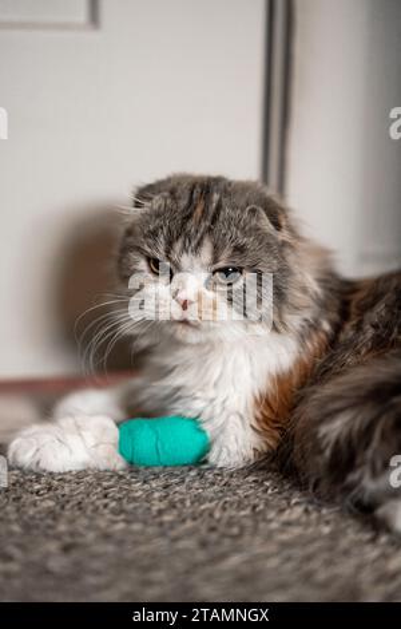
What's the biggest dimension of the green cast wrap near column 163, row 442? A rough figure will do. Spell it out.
Five centimetres
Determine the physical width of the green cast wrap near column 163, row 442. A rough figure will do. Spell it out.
Three centimetres
